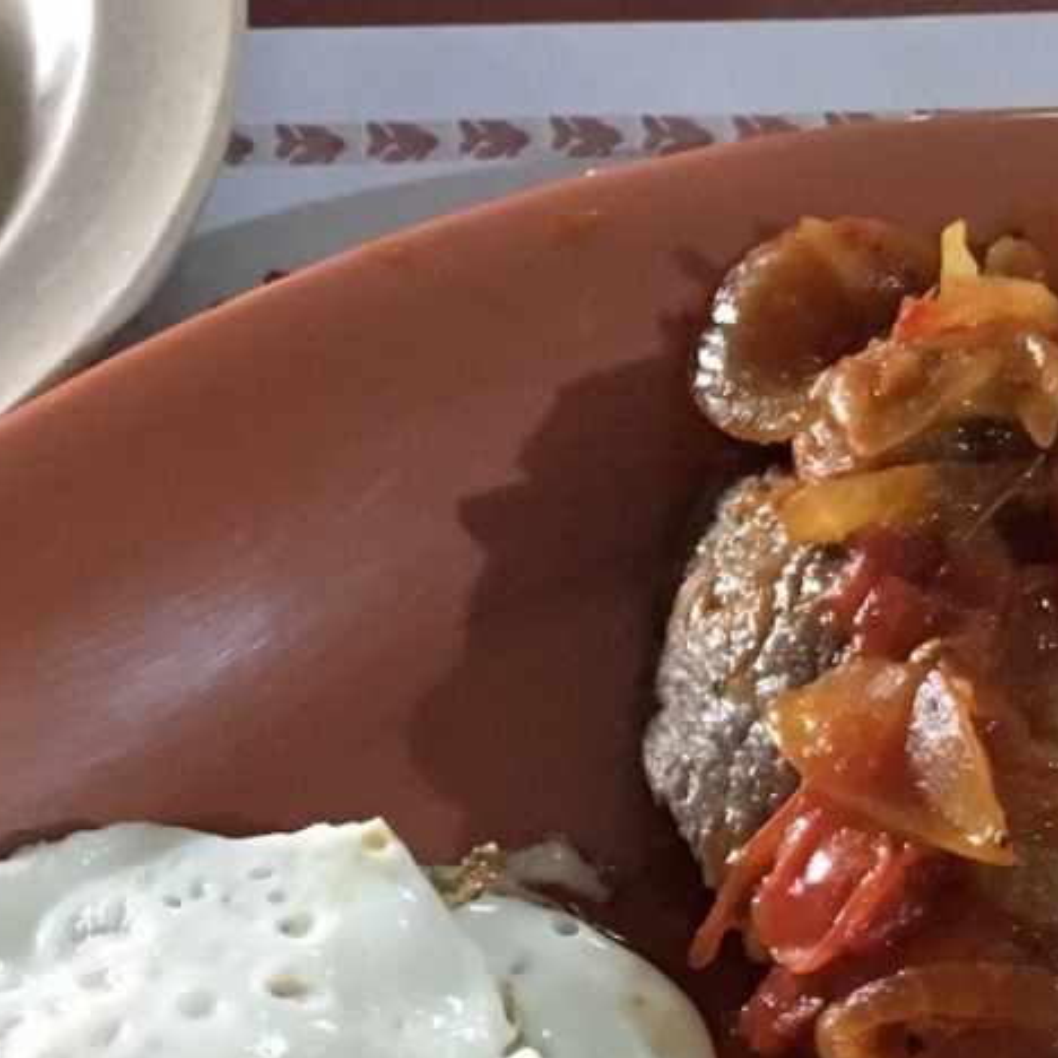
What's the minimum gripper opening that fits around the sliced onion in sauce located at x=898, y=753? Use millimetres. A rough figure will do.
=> 15
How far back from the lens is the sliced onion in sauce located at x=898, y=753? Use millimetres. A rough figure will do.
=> 330
